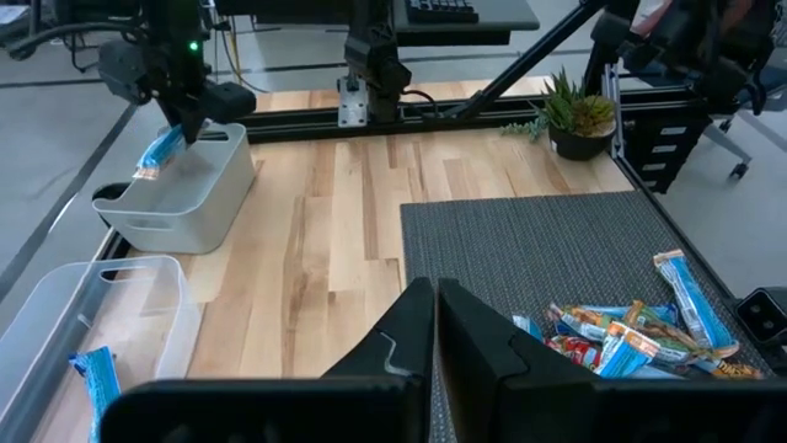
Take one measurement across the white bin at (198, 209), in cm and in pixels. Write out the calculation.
Real size ≈ 19.3 cm
Opposite edges: (129, 241), (252, 161)
Apparent size = √((252 - 129)² + (241 - 161)²) = 147 px
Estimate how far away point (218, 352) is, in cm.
42.5
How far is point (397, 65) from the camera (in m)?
0.628
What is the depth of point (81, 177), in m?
1.983
